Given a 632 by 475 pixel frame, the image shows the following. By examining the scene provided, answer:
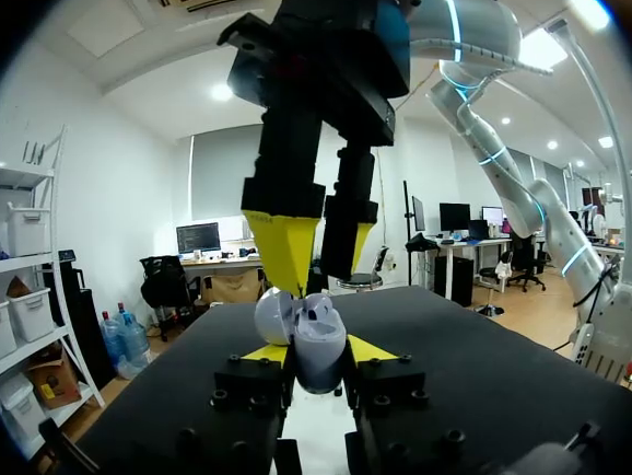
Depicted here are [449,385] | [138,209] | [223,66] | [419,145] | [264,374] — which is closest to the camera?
[264,374]

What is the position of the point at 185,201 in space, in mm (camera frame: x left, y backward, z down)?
(1800, -2794, -512)

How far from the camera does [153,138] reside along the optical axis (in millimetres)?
2223

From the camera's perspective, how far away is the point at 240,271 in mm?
2306

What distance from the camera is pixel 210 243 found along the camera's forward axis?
8.407 ft

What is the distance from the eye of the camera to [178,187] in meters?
2.787

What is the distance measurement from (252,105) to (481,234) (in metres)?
3.350

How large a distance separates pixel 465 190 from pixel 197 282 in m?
3.886

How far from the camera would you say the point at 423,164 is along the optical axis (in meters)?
2.902

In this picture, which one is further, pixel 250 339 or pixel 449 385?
pixel 250 339

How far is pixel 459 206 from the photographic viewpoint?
2645mm

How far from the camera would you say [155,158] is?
233.5cm

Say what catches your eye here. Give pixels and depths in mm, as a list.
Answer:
- open earbud case (320,332): 99 mm

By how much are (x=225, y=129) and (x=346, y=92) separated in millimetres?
3361

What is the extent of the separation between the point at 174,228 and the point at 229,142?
4.593ft

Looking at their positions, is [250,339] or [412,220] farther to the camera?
[412,220]

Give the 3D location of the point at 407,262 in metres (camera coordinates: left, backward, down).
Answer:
(-1.253, -2.977, 0.328)

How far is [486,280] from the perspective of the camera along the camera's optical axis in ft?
8.574
